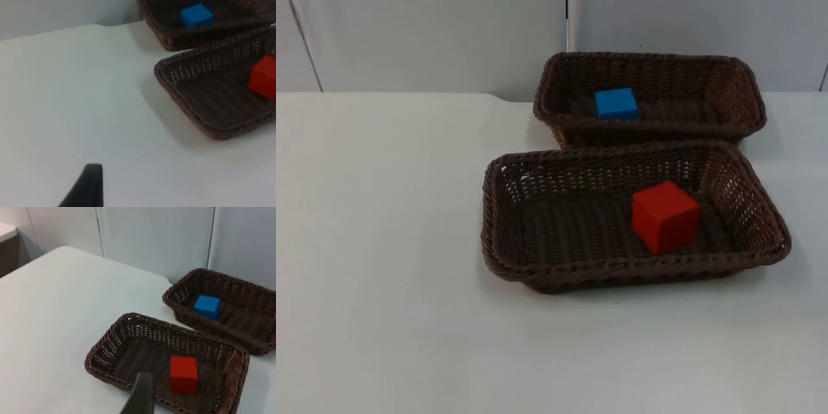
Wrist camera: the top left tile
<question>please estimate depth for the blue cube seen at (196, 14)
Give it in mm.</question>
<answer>688 millimeters</answer>
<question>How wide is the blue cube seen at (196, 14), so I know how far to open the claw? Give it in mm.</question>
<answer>63 millimeters</answer>
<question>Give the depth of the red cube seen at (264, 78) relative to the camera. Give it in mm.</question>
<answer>561 millimeters</answer>
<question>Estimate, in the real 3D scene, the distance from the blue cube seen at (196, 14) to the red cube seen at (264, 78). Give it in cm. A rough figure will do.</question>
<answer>20 centimeters</answer>
